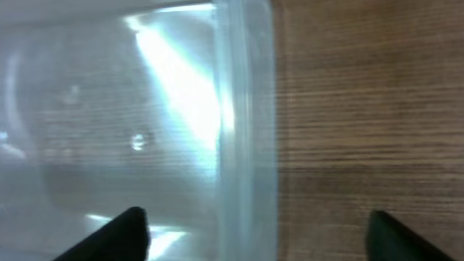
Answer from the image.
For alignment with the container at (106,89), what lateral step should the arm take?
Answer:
101 mm left
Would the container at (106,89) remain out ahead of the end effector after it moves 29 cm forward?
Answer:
No
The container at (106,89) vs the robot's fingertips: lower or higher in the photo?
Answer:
Higher
